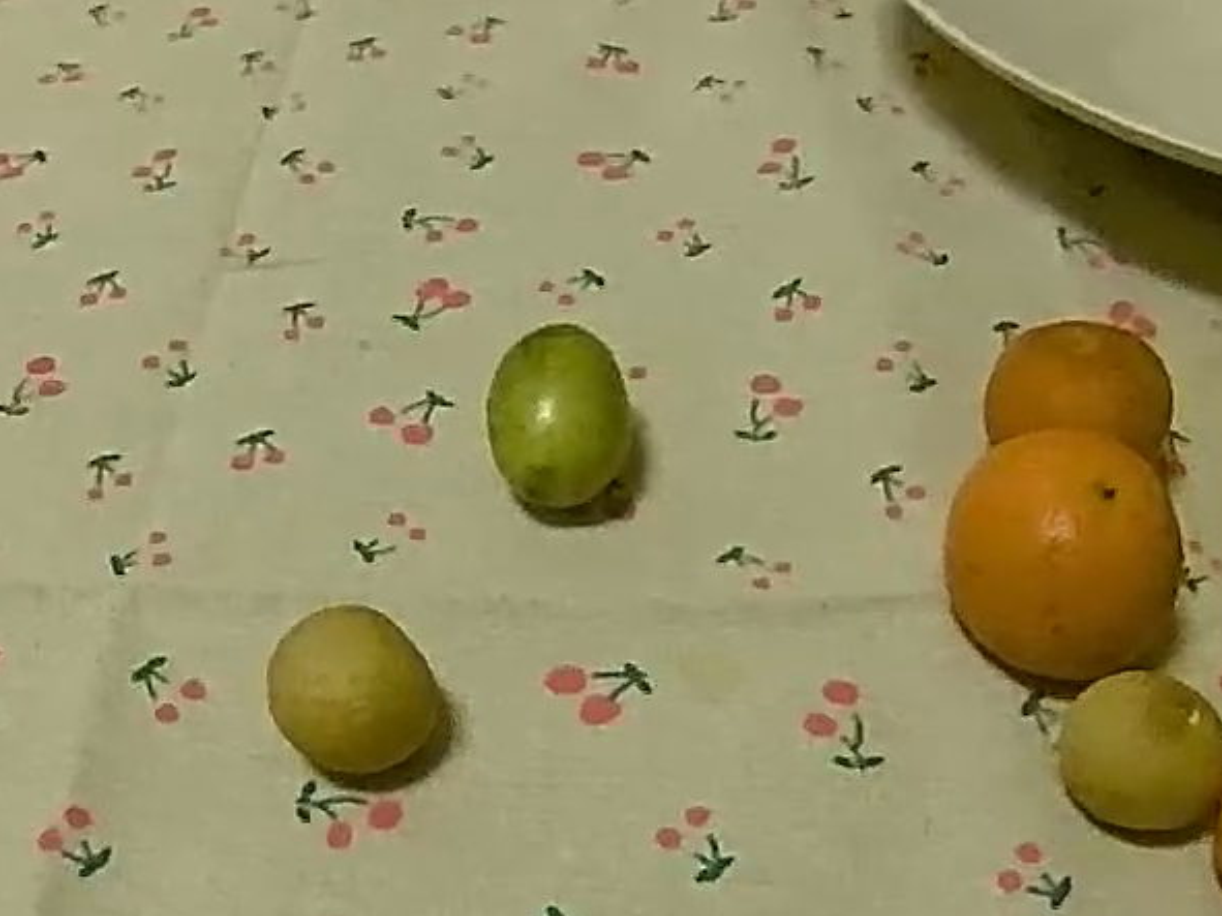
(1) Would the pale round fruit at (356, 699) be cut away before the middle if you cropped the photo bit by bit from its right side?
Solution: No
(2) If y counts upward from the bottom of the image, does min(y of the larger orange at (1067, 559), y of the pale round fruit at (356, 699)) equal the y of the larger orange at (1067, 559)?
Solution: No
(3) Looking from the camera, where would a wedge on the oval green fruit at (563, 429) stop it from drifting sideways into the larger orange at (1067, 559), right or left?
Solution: Right
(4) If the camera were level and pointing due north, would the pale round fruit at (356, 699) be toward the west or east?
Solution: West
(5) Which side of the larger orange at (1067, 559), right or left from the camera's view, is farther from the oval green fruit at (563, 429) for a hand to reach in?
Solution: Right
